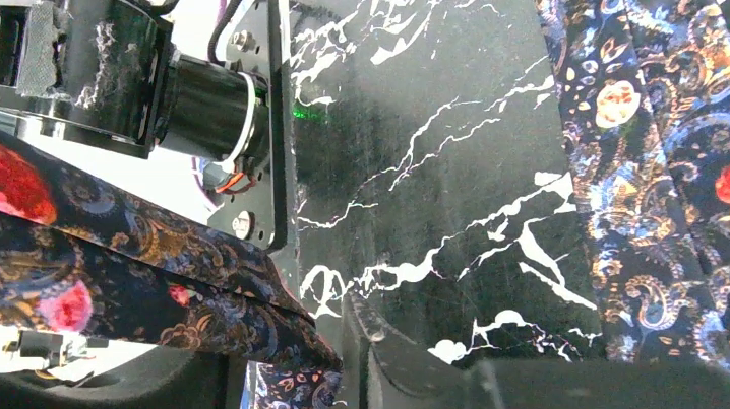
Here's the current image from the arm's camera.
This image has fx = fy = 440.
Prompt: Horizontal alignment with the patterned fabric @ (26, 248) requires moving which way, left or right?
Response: Left.

